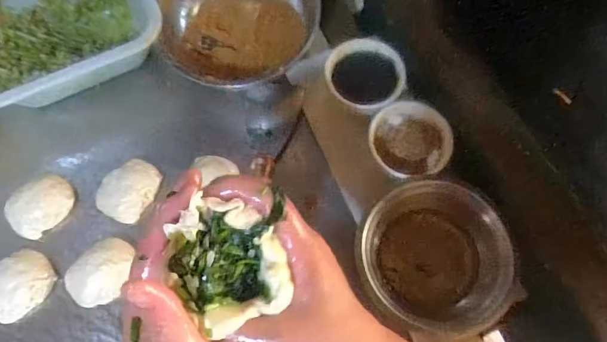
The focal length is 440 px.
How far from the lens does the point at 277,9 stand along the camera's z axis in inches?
23.68

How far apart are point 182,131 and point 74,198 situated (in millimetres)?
175

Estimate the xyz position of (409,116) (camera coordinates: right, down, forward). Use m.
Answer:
(0.131, -0.067, 0.543)

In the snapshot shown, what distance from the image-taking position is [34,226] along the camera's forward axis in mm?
532

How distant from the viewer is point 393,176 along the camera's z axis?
0.502 metres

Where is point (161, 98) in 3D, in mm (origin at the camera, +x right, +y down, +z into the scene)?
(-206, -105, 638)

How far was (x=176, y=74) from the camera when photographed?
62.8 cm

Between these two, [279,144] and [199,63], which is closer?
[279,144]

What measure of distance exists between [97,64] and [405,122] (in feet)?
1.321

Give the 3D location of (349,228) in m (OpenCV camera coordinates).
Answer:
(0.057, 0.071, 0.542)

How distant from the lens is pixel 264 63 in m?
0.628

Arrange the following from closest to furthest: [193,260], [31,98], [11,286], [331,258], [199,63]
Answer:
[193,260]
[331,258]
[11,286]
[31,98]
[199,63]

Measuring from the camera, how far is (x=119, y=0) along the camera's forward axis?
0.649m

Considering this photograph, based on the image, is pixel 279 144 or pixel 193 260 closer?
pixel 193 260

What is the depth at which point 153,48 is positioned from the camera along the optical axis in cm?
61.0

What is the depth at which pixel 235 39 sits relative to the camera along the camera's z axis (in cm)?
61.9

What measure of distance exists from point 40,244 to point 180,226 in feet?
1.296

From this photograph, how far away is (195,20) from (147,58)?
8.5 cm

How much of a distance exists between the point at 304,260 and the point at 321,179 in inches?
12.34

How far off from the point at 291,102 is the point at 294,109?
1.7 centimetres

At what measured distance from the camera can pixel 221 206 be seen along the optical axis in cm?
24.5

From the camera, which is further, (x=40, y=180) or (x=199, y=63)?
(x=199, y=63)

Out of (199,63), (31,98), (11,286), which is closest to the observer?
(11,286)
